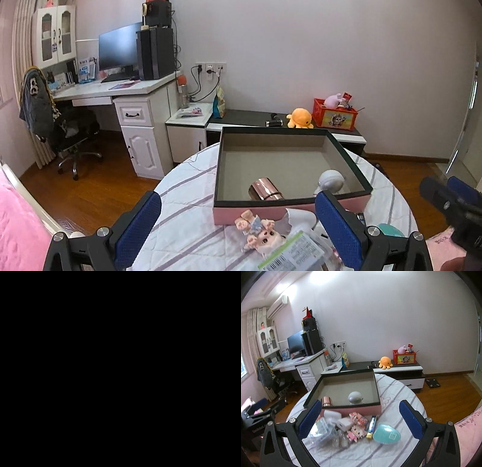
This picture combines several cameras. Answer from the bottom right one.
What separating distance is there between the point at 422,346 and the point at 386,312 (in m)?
0.80

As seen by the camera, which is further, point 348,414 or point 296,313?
point 296,313

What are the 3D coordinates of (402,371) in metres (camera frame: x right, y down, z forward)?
(0.556, -0.030, 1.127)

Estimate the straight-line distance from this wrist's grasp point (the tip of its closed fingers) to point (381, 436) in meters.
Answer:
0.14

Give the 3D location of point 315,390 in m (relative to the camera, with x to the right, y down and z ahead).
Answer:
(-0.205, 0.076, 0.398)

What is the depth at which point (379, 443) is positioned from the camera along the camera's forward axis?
19.4cm

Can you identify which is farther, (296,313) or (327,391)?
(296,313)

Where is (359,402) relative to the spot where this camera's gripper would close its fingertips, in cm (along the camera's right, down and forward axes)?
(-0.3, 5.4, 15.9)

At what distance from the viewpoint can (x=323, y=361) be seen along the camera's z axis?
4.628ft

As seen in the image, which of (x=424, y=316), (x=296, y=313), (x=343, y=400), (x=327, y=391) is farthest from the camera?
(x=296, y=313)

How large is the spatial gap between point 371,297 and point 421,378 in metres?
1.39

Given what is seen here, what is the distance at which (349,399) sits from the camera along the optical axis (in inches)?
11.57

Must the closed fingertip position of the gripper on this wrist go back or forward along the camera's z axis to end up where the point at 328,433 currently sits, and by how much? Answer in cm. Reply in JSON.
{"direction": "forward", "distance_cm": 6.6}

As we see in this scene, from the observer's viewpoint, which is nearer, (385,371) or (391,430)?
(391,430)

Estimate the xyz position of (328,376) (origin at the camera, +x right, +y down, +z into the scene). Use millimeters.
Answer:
(-171, 12, 488)

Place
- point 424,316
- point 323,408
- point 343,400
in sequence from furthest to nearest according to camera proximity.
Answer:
point 424,316, point 343,400, point 323,408

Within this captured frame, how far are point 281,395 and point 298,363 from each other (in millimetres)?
1174

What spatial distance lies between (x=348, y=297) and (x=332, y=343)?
82.9 centimetres

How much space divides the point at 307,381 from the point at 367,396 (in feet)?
3.93

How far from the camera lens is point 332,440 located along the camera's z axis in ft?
0.70

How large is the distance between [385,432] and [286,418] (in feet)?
5.61

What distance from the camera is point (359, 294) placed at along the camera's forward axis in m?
1.02

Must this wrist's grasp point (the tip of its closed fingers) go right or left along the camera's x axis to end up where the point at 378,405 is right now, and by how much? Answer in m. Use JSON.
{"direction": "right", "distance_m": 0.056}

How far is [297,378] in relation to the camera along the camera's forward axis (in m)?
2.02

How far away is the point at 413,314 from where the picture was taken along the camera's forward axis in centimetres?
103.3

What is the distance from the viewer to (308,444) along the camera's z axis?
197 millimetres

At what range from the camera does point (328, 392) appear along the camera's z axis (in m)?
0.43
